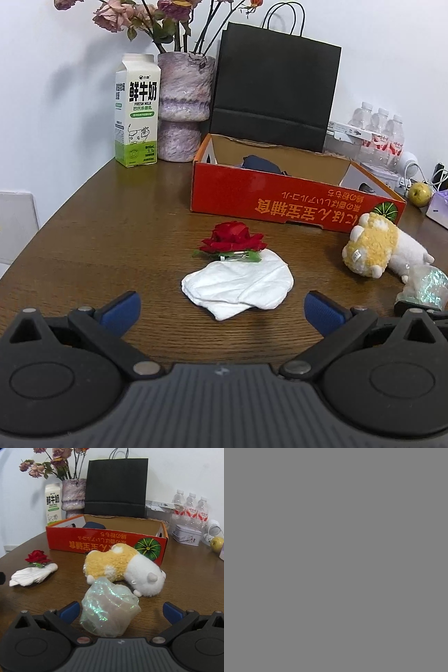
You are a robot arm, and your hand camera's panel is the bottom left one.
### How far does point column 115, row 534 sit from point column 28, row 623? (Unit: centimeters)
Around 24.2cm, point to point.

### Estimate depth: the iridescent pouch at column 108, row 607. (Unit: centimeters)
About 10.9cm from the camera.

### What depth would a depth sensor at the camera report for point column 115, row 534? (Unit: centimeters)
I'd say 27.7cm.

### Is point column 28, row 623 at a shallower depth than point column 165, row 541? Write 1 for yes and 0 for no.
1

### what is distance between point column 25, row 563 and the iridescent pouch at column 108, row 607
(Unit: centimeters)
The distance is about 29.8cm.

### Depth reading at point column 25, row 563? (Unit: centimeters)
29.2cm.

